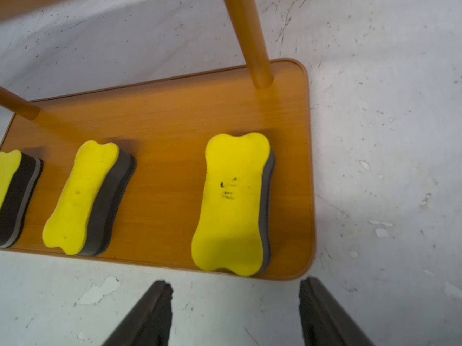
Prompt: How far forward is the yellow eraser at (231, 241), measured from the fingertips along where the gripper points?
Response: 2.6 cm

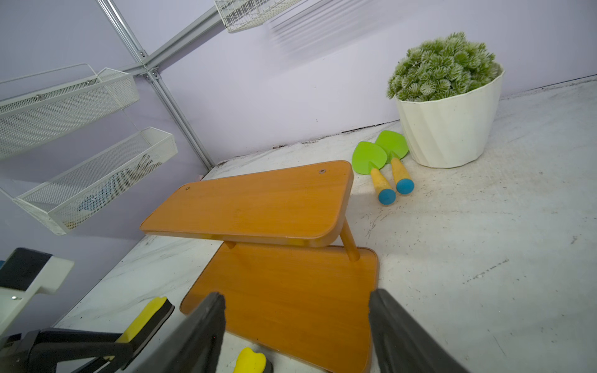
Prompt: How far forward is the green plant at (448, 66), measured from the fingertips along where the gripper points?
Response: 26.1 cm

